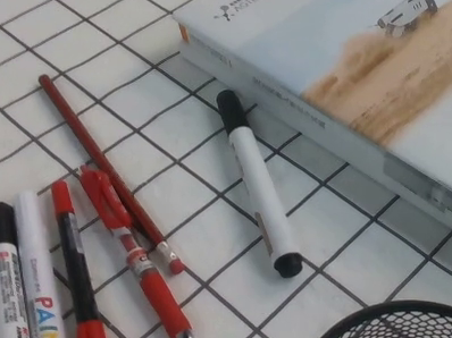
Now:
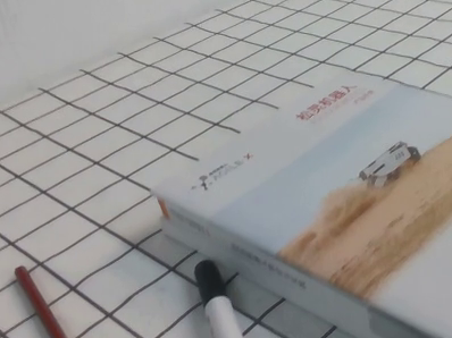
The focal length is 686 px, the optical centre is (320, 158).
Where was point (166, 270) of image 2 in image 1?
[187, 94]
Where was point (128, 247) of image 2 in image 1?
[148, 67]
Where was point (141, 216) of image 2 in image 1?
[157, 35]
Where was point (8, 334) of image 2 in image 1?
[40, 139]
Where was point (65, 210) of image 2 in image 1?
[79, 20]
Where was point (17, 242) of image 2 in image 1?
[35, 48]
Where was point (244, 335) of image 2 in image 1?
[266, 163]
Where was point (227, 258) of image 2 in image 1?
[247, 89]
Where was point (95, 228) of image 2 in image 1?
[113, 43]
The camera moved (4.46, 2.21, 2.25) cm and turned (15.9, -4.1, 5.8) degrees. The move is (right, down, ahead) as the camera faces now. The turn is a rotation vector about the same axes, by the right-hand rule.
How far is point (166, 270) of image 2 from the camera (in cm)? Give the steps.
In image 1: (187, 94)
Lens distortion: small
Without the rotation = (187, 94) rotated by (-15.9, 4.1, -5.8) degrees = (240, 297)
Shift in x = 240 - 166 = 74 px
Pixels from centre = 240 - 320 = -80 px
Depth = (focal length · move right - pixels from centre · move ahead) / shift = (686 · 4.46 - (-80) · 2.25) / 74 = (3059.56 - (-180)) / 74 = 3239.56 / 74 = 43.8 cm
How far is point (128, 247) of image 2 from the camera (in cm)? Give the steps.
In image 1: (148, 67)
Lens distortion: small
Without the rotation = (148, 67) rotated by (-15.9, 4.1, -5.8) degrees = (200, 274)
Shift in x = 200 - 128 = 72 px
Pixels from centre = 200 - 320 = -120 px
Depth = (focal length · move right - pixels from centre · move ahead) / shift = (686 · 4.46 - (-120) · 2.25) / 72 = (3059.56 - (-270)) / 72 = 3329.56 / 72 = 46.2 cm
